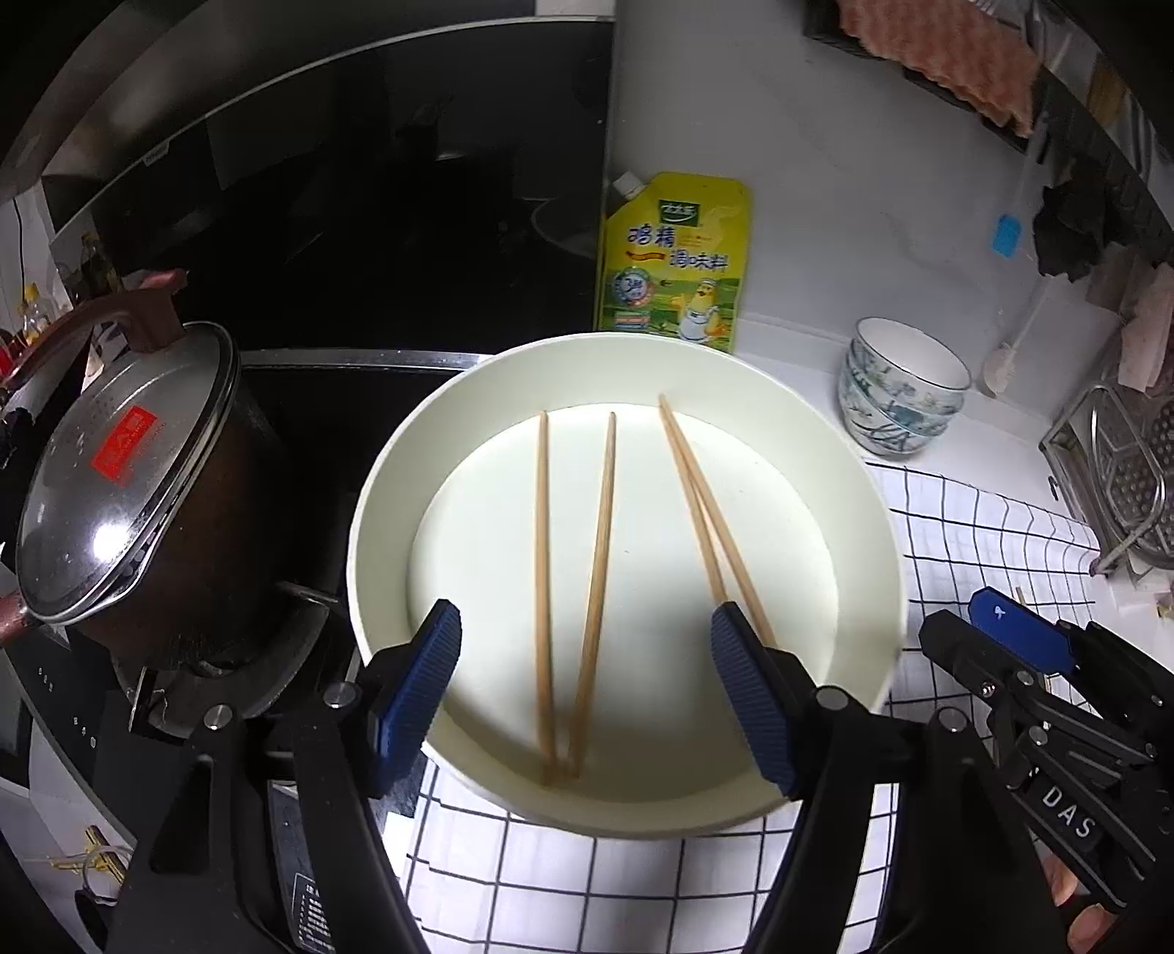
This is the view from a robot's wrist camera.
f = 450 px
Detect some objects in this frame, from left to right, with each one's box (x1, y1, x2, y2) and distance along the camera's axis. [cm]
1. white round pan: [347, 334, 905, 837], 26.9 cm
2. wooden chopstick: [535, 411, 557, 785], 23.4 cm
3. wooden chopstick: [569, 412, 616, 779], 20.0 cm
4. yellow seasoning packet: [596, 172, 751, 352], 34.7 cm
5. wooden chopstick: [659, 395, 777, 648], 23.5 cm
6. wooden chopstick: [660, 405, 728, 605], 24.8 cm
7. patterned ceramic bowl: [838, 363, 933, 456], 32.1 cm
8. patterned ceramic bowl: [850, 317, 971, 418], 32.7 cm

